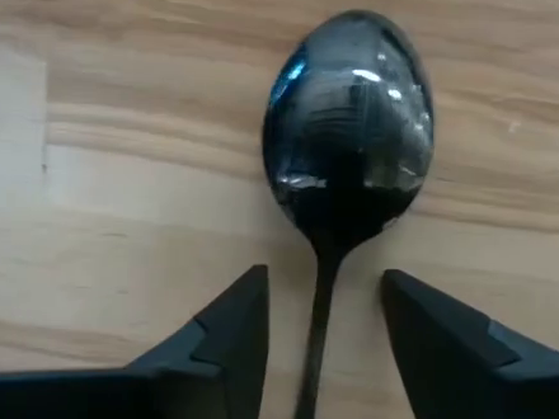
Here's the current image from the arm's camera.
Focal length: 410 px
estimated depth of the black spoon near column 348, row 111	8.1 centimeters.
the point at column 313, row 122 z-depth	8.3 centimeters.
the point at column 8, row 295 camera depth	11.2 centimeters.
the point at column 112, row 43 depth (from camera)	10.0 centimeters.
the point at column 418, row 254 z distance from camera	9.9 centimeters.
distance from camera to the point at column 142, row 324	10.9 centimeters.
